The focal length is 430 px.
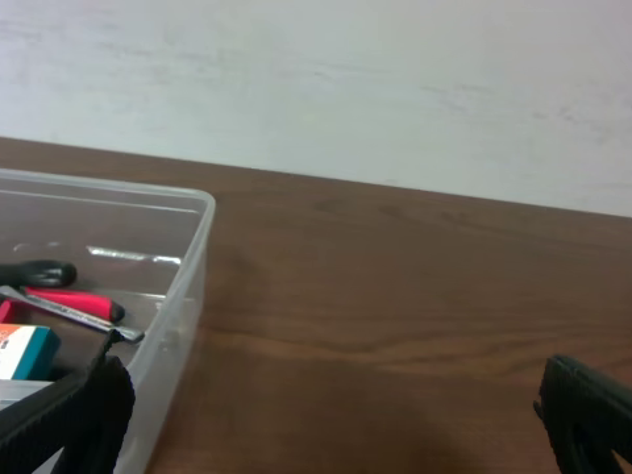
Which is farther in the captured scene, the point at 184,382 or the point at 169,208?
the point at 169,208

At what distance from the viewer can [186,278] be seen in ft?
0.787

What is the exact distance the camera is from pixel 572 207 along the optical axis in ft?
2.038

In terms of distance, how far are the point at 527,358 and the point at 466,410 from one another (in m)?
0.088

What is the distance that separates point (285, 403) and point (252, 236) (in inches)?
8.47

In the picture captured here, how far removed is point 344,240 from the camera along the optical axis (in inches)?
18.86

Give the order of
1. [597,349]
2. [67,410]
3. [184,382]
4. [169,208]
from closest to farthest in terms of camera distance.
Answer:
[67,410]
[184,382]
[169,208]
[597,349]

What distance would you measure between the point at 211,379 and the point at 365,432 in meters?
0.111

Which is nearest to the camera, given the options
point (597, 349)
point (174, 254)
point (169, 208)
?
point (169, 208)

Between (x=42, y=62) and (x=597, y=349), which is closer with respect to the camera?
(x=597, y=349)

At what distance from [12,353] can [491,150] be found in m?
0.566

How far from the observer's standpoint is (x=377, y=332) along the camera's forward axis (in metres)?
0.358

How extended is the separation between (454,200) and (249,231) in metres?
0.306

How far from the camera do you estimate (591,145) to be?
0.571 m

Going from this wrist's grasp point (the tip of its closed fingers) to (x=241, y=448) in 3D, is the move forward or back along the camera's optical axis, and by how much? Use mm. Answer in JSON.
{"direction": "forward", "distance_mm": 165}

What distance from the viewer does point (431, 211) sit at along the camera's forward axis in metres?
0.567

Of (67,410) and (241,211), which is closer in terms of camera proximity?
(67,410)

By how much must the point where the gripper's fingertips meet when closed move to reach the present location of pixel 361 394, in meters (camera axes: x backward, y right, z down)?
(-0.207, 0.029, 0.077)

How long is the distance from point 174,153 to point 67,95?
15.1cm

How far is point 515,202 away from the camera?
2.043 ft

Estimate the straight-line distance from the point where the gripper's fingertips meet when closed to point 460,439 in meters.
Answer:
0.228

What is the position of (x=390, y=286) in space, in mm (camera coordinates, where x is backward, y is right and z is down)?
(-415, 73, 48)

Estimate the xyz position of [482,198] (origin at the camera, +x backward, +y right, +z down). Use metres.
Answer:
(-0.621, 0.246, -0.057)

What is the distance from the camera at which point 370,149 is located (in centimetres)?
59.2

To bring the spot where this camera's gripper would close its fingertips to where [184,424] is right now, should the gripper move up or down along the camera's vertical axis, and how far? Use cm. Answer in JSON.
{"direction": "down", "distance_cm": 8.3}

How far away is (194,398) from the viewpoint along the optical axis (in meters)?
0.286

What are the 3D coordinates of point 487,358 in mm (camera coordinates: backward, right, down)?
(-344, 141, 100)
